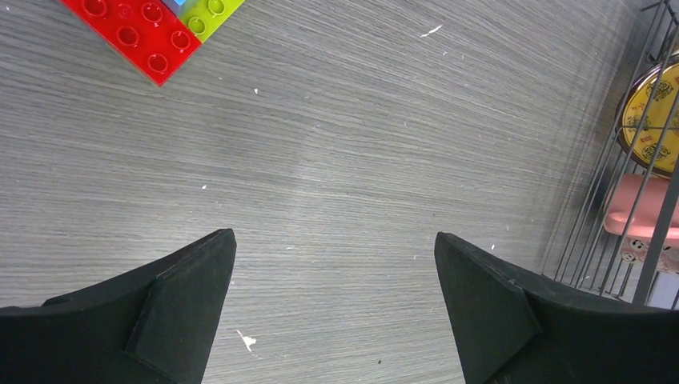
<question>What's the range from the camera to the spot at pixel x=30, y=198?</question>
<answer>18.7 centimetres.</answer>
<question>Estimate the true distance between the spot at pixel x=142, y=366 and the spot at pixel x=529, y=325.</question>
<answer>8.7 centimetres.</answer>
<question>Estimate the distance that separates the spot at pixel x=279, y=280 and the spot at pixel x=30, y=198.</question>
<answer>16.2 centimetres.</answer>
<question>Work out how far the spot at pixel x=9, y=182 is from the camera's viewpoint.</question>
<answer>18.2 centimetres.</answer>
